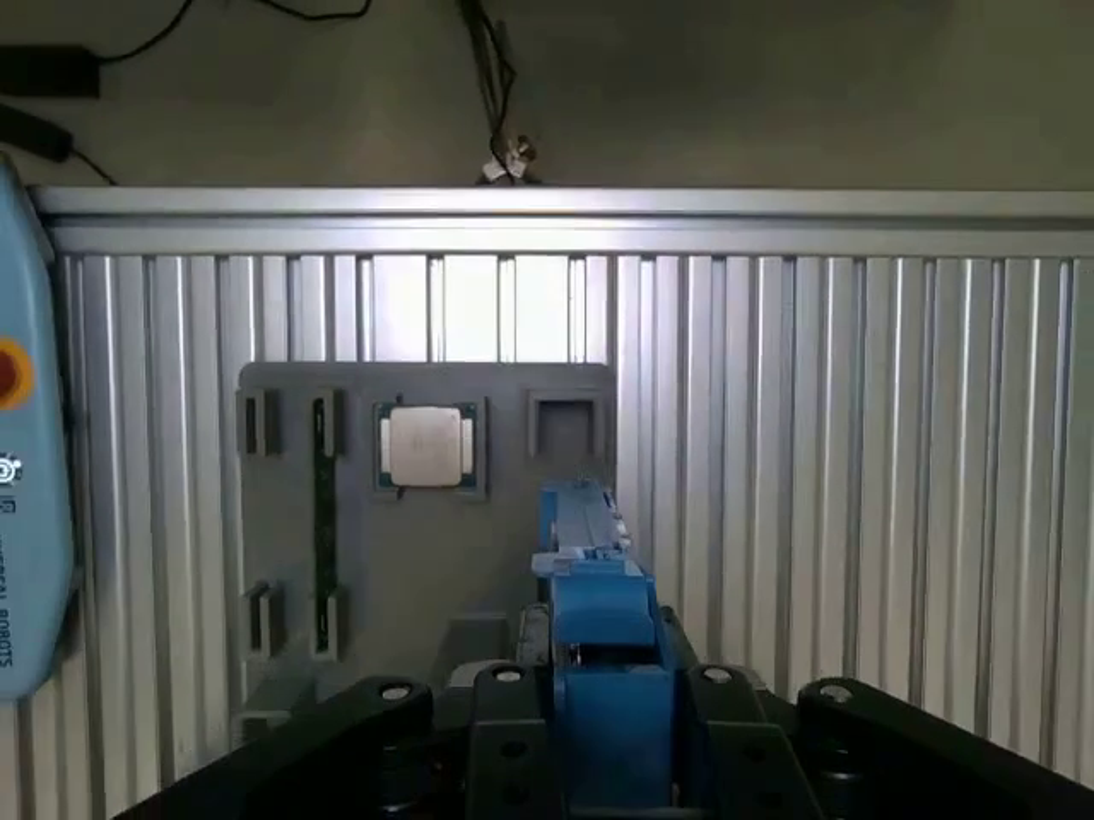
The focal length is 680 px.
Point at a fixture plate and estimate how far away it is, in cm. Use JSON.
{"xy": [429, 564], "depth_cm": 37.5}
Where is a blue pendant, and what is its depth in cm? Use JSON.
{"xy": [26, 497], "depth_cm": 34.0}
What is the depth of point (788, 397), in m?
0.383
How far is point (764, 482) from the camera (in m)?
0.382
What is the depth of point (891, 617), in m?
0.387
